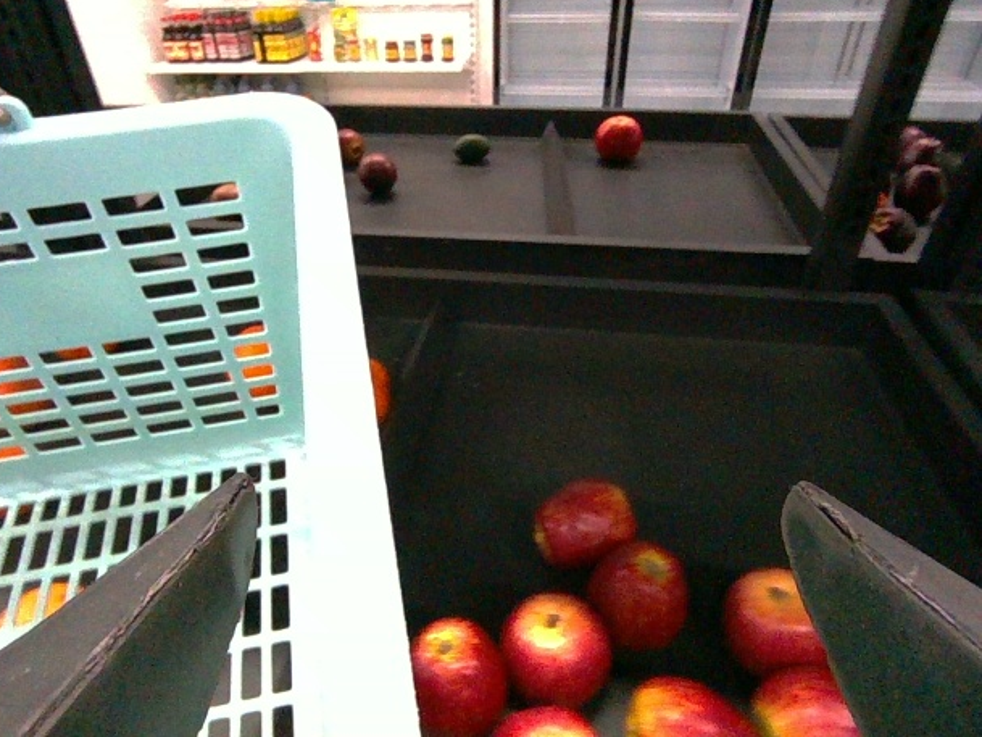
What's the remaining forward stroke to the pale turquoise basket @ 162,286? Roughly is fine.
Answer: 21cm.
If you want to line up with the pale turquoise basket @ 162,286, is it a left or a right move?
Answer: Left.
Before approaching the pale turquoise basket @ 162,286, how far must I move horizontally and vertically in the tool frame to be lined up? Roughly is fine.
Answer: 16cm left; 6cm down.
